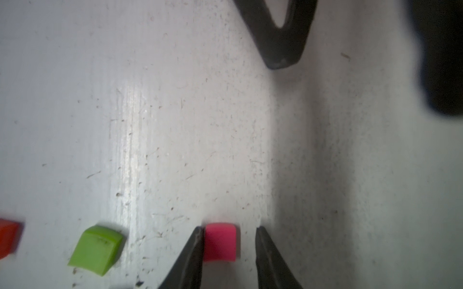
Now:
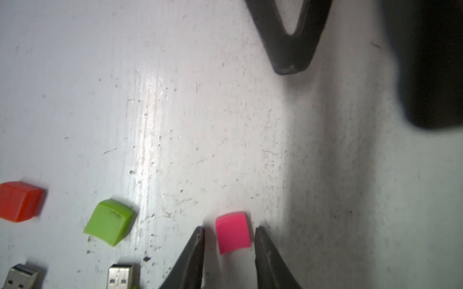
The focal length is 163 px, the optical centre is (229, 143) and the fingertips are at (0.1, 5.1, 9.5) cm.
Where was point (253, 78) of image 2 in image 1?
[236, 91]
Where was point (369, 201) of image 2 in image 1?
[351, 200]
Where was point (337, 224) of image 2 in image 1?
[325, 224]
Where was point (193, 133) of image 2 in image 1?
[181, 149]
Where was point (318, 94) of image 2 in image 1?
[298, 103]
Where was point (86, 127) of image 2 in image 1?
[66, 151]
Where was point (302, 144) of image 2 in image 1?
[287, 152]
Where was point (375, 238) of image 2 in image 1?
[359, 234]
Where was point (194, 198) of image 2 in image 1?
[185, 214]
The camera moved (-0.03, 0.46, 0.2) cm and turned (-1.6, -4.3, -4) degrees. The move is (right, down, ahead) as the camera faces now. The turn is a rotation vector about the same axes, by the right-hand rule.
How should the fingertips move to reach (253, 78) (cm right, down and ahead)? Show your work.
Same point in image 1: (236, 91)
Lens distortion: small
Without the rotation = (236, 91) rotated by (1.6, 4.3, 4) degrees = (252, 87)
Disparity in y = 87 - 78 = 9 px, too small to triangulate
Depth by eye ≈ 10.5 cm
Right of the camera ≈ 1.5 cm
Down from the camera ≈ -3.9 cm
From the fingertips = (right, down, depth) - fingertips = (1.5, -3.9, 10.5) - (0.1, 5.1, 9.5) = (1.4, -9.0, 1.0) cm
Between the fingers? no
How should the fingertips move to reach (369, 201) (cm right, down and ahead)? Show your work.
Same point in image 1: (351, 200)
Lens distortion: small
Without the rotation = (351, 200) rotated by (1.6, 4.3, 4) degrees = (365, 207)
Disparity in y = 207 - 201 = 6 px, too small to triangulate
Depth by eye ≈ 10.4 cm
Right of the camera ≈ 8.9 cm
Down from the camera ≈ 3.5 cm
From the fingertips = (right, down, depth) - fingertips = (8.9, 3.5, 10.4) - (0.1, 5.1, 9.5) = (8.8, -1.6, 0.9) cm
Between the fingers? no
